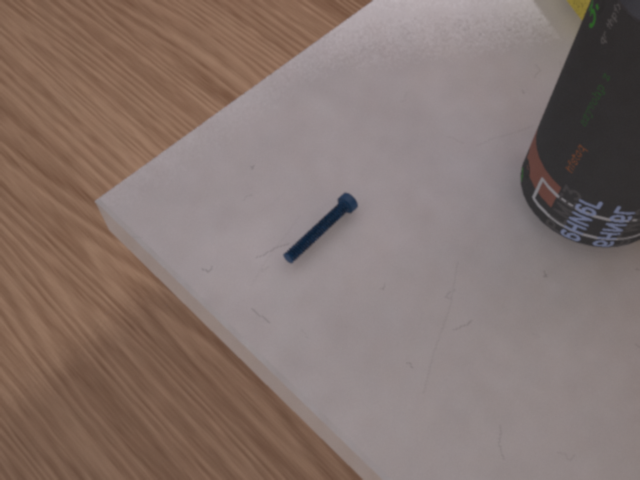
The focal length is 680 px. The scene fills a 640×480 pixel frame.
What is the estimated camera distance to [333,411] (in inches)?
10.59

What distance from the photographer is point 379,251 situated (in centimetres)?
30.7

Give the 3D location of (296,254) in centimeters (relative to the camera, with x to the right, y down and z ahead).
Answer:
(-1.0, 0.6, 29.9)

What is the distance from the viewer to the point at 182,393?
3.049 feet

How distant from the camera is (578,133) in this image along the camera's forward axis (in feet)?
0.86

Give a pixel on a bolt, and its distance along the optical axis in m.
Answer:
(322,226), 0.306 m

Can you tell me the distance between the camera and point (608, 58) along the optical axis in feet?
0.76

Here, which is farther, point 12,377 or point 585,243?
point 12,377

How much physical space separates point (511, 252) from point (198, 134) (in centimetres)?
16.1

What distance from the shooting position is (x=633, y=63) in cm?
22.4

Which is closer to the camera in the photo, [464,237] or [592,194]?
[592,194]

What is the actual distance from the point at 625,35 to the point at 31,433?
2.924ft

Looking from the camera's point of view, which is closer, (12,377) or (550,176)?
(550,176)

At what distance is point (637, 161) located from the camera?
0.25 meters

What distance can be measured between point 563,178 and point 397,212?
75 mm

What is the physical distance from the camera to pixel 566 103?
0.26 meters

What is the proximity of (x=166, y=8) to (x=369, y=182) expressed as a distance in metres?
1.13

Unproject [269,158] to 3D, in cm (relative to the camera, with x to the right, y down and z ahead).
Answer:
(-2.5, -4.0, 33.4)
